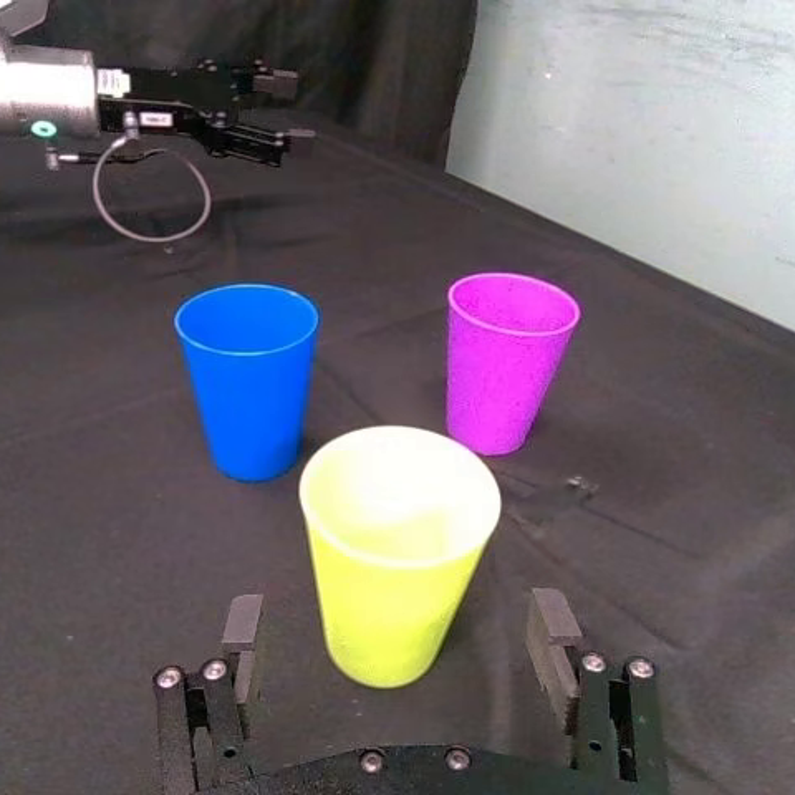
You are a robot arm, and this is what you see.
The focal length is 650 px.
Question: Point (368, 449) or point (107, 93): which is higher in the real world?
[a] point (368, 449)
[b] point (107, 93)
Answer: [b] point (107, 93)

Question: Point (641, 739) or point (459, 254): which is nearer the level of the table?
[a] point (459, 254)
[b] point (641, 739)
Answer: [a] point (459, 254)

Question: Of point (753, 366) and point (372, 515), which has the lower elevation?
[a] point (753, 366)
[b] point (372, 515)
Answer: [a] point (753, 366)

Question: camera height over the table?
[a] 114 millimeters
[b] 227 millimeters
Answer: [b] 227 millimeters

